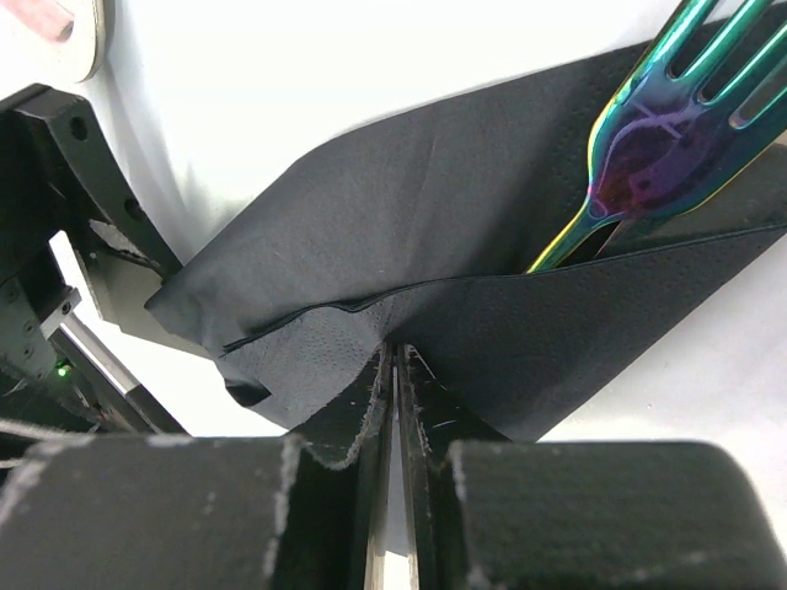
How far do the fingertips need to slide left or right to match up with the iridescent utensil near (665, 146)? Reply in plain English. My estimate is 48 mm right.
Can you tell how far the iridescent utensil near (665, 146) is from the camera? Reply in plain English. About 83 mm.
